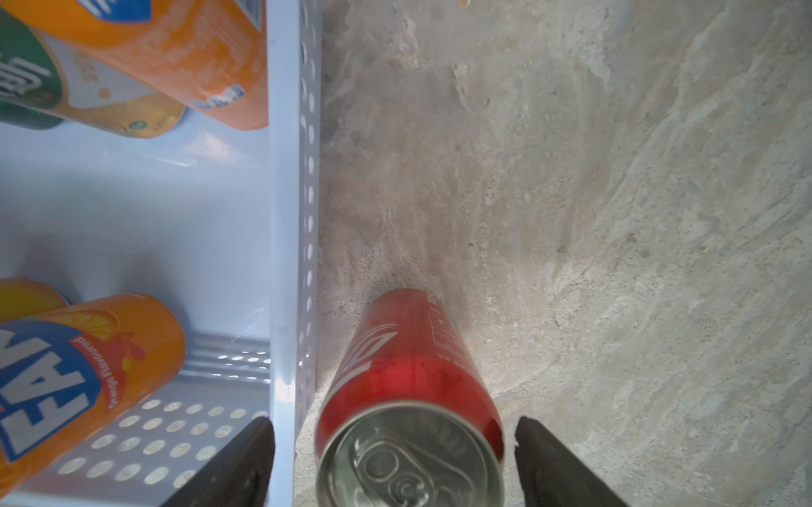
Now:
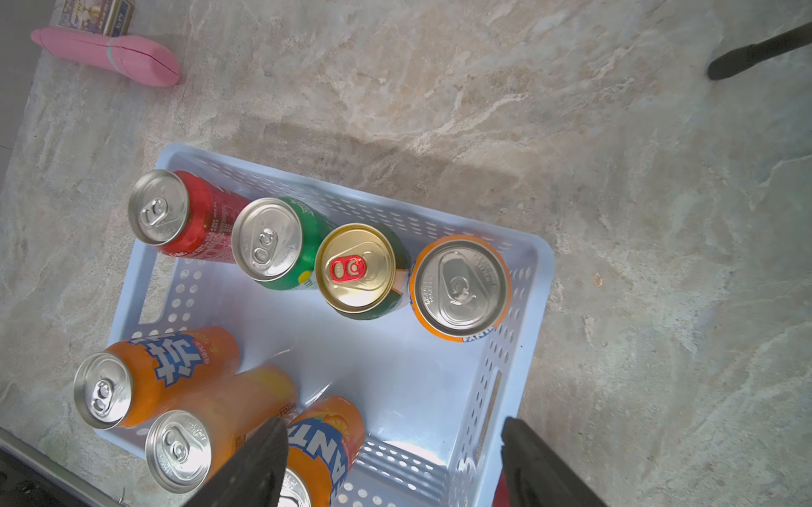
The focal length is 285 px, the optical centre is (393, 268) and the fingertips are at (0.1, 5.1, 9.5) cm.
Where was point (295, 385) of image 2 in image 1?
[65, 296]
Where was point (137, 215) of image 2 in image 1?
out of view
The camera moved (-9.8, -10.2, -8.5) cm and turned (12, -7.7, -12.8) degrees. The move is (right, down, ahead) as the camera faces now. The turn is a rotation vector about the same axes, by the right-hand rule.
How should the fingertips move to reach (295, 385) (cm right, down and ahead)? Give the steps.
Match in image 1: (65, 296)
Lens distortion: small
Without the rotation = (65, 296) rotated by (-12, 7.7, 12.8) degrees = (134, 288)
Shift in x = 134 - 295 = -161 px
Pixels from centre = 134 - 393 = -259 px
Depth = (focal length · move right - pixels from centre · move ahead) / shift = (285 · (-9.8) - (-259) · (-8.5)) / (-161) = (-2793 - 2201.5) / (-161) = -4994.5 / (-161) = 31.0 cm
Right of the camera ≈ -10.6 cm
Down from the camera ≈ 11.8 cm
From the fingertips = (right, down, depth) - fingertips = (-10.6, 11.8, 31.0) - (0.1, 5.1, 9.5) = (-10.7, 6.7, 21.5) cm
Between the fingers? no
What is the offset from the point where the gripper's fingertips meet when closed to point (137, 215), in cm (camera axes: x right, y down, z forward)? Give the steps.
Match in image 1: out of view, so can't triangulate
Depth by eye ≈ 22.4 cm
Right of the camera ≈ -20.1 cm
Down from the camera ≈ -4.0 cm
From the fingertips = (right, down, depth) - fingertips = (-20.1, -4.0, 22.4) - (0.1, 5.1, 9.5) = (-20.2, -9.1, 12.9) cm
Between the fingers? no
